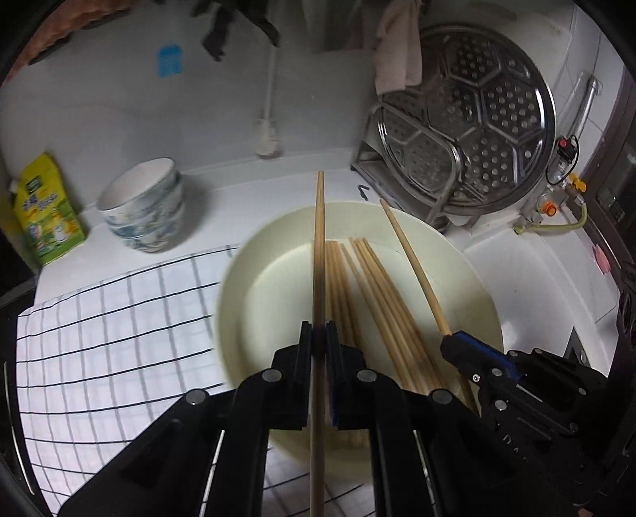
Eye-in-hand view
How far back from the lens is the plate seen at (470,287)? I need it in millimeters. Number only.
254
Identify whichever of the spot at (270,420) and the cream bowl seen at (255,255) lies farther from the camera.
cream bowl seen at (255,255)
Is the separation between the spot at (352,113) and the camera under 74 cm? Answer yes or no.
yes
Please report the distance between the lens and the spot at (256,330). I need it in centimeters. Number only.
22.6
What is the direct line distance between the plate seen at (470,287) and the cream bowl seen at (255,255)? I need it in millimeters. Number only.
252
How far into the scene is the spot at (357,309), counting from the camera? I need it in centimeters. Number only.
25.7
